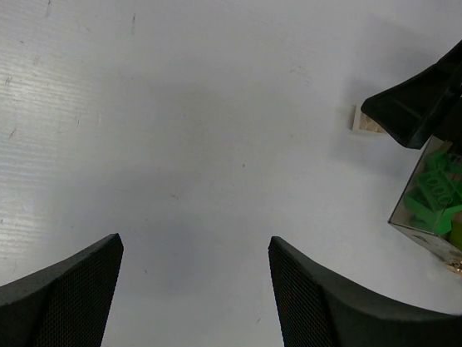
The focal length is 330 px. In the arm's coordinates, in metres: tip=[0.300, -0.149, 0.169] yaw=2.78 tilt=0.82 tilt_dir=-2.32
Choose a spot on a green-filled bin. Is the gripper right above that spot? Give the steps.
Green-filled bin: pixel (439, 195)
Spot straight below the gripper: (136, 199)
Error right in the picture ~ 0.347 m
Error up in the picture ~ -0.005 m
Picture right, in the arm's axes = (cos(yaw), sin(yaw)) = (cos(2.78), sin(2.78)) = (-0.935, 0.354)
Picture up, in the arm's axes = (-sin(yaw), cos(yaw)) = (-0.354, -0.935)
Move = error right * picture right + error up * picture up = 0.347 * (-0.935, 0.354) + (-0.005) * (-0.354, -0.935) = (-0.323, 0.128) m
Target = tip + move = (0.300, -0.149) + (-0.323, 0.128) = (-0.023, -0.021) m
Length of the move = sqrt((-0.323)**2 + 0.128**2) = 0.347 m
Lined up (within 0.02 m)? 0.347 >= 0.02, so no
